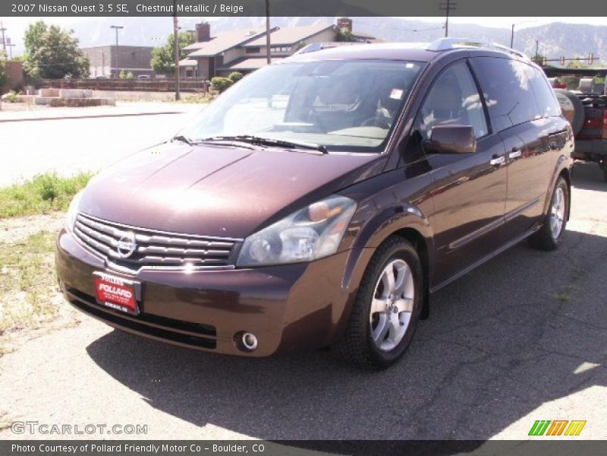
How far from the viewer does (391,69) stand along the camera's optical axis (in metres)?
4.39

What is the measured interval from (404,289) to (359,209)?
74cm

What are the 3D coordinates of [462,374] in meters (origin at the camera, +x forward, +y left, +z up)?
(3.74, -0.92, -0.85)

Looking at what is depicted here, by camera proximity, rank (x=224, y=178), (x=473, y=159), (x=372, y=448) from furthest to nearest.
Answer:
(x=473, y=159) > (x=224, y=178) > (x=372, y=448)

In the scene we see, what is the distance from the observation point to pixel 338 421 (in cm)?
323

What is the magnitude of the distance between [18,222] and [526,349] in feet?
17.8

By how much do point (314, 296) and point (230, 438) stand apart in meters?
0.79

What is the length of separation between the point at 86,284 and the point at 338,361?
146 cm

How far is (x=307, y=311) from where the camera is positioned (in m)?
3.17

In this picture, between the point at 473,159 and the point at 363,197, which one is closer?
the point at 363,197

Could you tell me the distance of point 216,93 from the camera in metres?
54.1

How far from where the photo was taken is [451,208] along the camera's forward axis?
4.22 meters

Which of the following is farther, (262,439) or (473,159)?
(473,159)

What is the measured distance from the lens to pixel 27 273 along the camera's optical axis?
5273 millimetres

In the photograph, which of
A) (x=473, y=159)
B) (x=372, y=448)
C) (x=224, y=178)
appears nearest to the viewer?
(x=372, y=448)

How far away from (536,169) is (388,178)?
7.70 ft

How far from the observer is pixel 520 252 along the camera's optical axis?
633 cm

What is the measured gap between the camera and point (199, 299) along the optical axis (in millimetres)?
3119

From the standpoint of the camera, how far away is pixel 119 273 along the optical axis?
131 inches

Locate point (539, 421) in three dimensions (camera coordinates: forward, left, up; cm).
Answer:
(326, -119, -98)

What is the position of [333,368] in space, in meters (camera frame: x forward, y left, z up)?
(3.78, -0.18, -0.82)

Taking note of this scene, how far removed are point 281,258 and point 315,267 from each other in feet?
0.57
